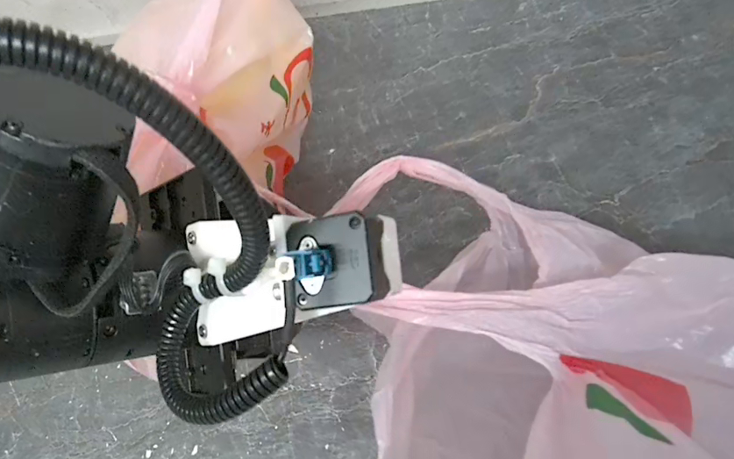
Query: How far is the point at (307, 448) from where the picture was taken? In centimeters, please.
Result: approx. 39.8 cm
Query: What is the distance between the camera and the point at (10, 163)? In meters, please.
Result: approx. 0.151 m
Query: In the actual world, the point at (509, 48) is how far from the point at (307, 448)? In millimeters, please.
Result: approx. 365 mm
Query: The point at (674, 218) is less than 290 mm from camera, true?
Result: no
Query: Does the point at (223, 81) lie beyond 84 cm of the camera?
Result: no
